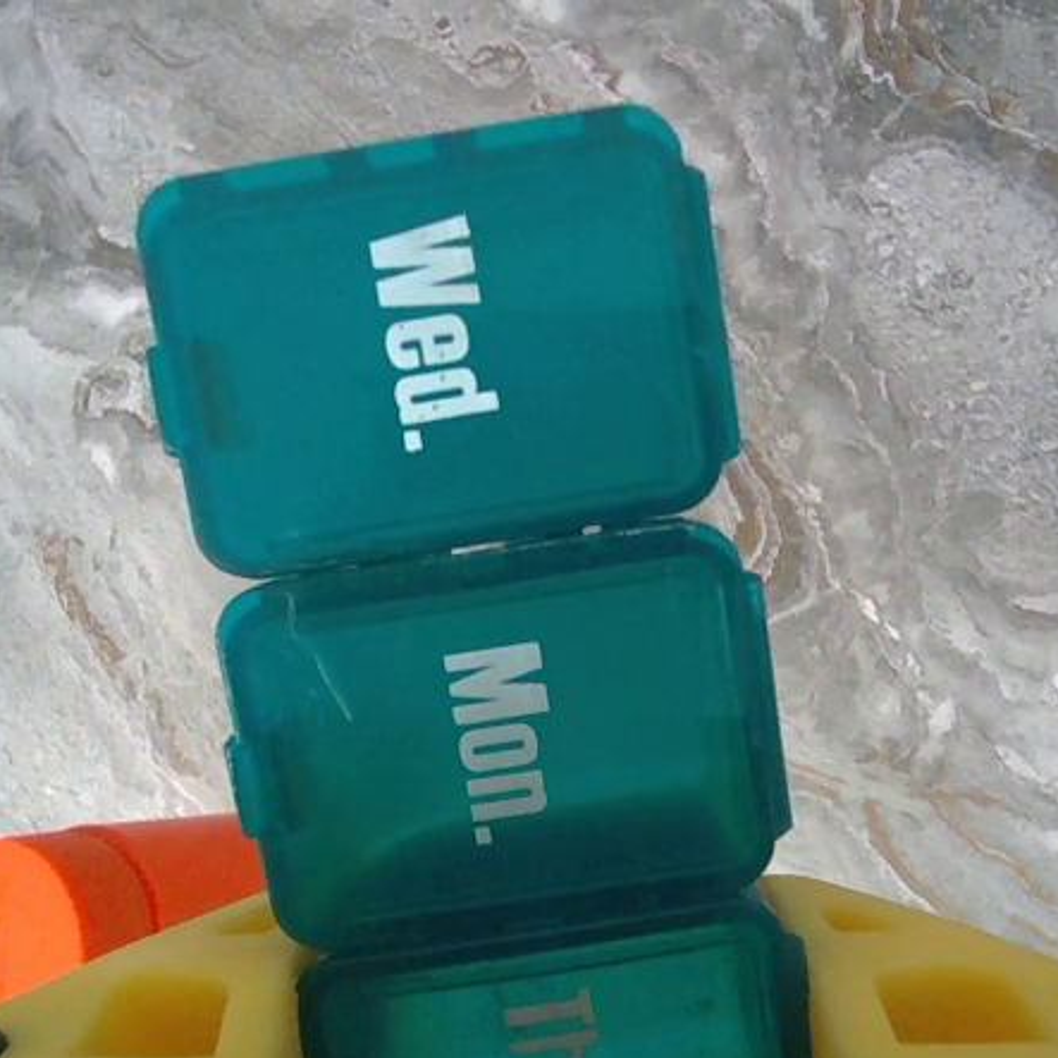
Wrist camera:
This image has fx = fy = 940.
length (the teal container at (443, 340)): 4.0 cm
the teal container at (443, 340) width: 2.7 cm
